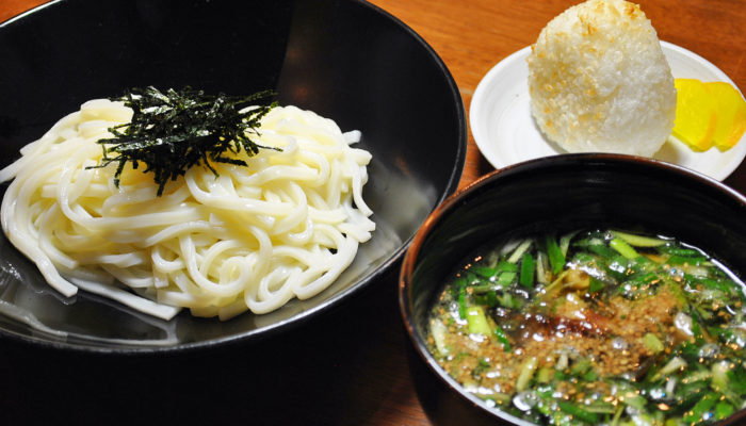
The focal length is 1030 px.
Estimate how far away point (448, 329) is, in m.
0.356
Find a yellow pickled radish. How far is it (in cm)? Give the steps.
Pixel: (694, 114)
Opposite edges: (690, 79), (699, 150)
Size in pixels = sqrt((699 - 690)**2 + (150 - 79)**2) = 72 px
Physical size ~ 3.5 cm
Distance = focal length * physical size / size in pixels = 1030 * 3.5 / 72 = 50.1 cm
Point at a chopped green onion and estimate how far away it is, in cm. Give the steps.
Pixel: (638, 240)
Opposite edges: (612, 233), (665, 243)
Size in pixels = sqrt((665 - 612)**2 + (243 - 233)**2) = 54 px
Physical size ~ 2.0 cm
Distance = focal length * physical size / size in pixels = 1030 * 2.0 / 54 = 38.1 cm
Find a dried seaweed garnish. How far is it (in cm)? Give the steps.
Pixel: (184, 131)
Opposite edges: (101, 144), (276, 103)
Size in pixels = sqrt((276 - 101)**2 + (144 - 103)**2) = 180 px
Physical size ~ 7.9 cm
Distance = focal length * physical size / size in pixels = 1030 * 7.9 / 180 = 45.2 cm
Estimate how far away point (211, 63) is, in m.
0.532
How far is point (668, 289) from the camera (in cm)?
36.5
